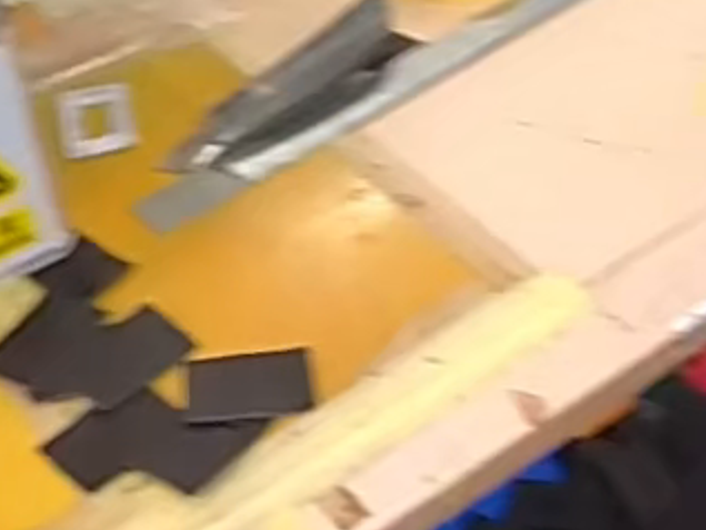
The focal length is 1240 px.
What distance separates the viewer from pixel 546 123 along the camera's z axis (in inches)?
25.21

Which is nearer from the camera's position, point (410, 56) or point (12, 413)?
point (12, 413)

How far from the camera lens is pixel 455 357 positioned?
1.765 feet

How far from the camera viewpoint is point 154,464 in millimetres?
499

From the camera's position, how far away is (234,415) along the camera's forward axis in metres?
0.516

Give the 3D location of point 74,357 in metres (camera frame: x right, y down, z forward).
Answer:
(-0.121, 0.040, 0.534)

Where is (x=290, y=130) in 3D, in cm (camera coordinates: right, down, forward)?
(-3.2, -6.8, 63.4)

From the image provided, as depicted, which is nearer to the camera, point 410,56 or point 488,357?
point 488,357

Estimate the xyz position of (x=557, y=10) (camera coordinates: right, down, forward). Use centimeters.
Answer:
(11.3, -14.0, 69.4)

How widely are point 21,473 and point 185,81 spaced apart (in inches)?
10.12

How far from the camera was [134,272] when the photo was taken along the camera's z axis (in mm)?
568

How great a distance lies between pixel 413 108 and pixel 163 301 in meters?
0.176

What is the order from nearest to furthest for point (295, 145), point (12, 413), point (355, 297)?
point (12, 413) < point (355, 297) < point (295, 145)

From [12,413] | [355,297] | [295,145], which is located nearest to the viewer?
[12,413]

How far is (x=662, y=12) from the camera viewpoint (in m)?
0.688

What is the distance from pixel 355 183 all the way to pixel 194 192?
7.9 centimetres

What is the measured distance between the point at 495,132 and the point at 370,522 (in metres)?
0.237

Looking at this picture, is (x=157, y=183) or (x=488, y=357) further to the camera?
(x=157, y=183)

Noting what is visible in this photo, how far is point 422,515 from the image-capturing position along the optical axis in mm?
491

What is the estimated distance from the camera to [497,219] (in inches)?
23.64

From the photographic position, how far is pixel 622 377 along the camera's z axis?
0.535m

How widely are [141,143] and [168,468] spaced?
205 mm

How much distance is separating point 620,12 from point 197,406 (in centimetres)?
33.7
